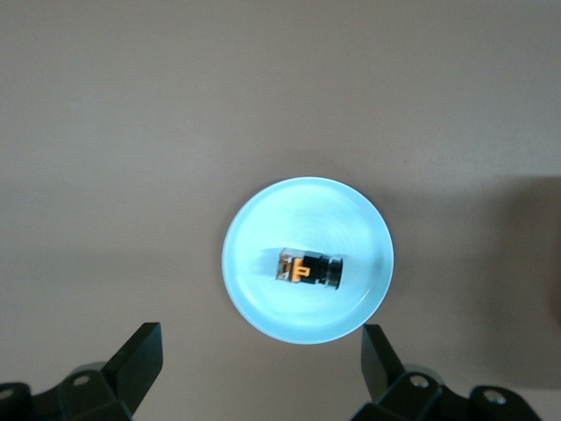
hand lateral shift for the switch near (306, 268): 34 millimeters to the right
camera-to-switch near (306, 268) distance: 351 millimeters
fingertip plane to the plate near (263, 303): 220 millimeters
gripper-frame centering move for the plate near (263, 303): 13 millimeters to the left / 59 millimeters down
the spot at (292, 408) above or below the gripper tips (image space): below
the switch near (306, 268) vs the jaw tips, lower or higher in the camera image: higher
